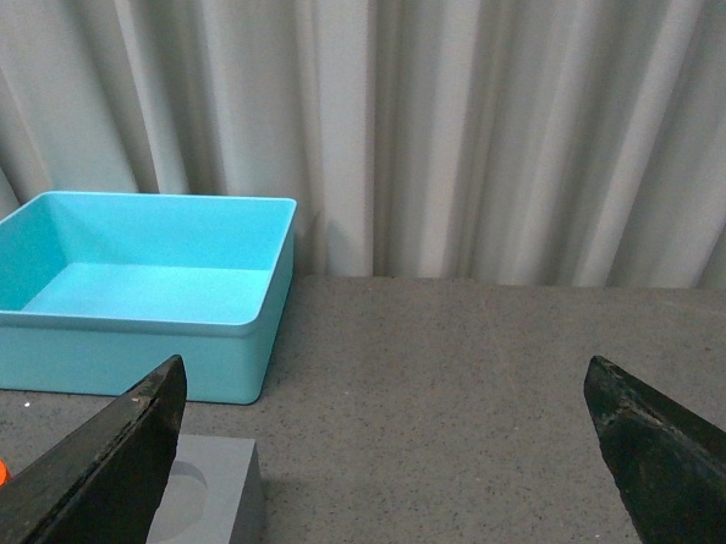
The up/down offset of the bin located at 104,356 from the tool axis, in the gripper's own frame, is 20.7 cm down.
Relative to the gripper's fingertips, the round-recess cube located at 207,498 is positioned 8.3 cm to the left, 19.2 cm down and 9.8 cm forward.
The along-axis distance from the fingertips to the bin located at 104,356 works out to 23.7 cm.
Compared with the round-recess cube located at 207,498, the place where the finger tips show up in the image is higher.
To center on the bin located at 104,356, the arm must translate left.
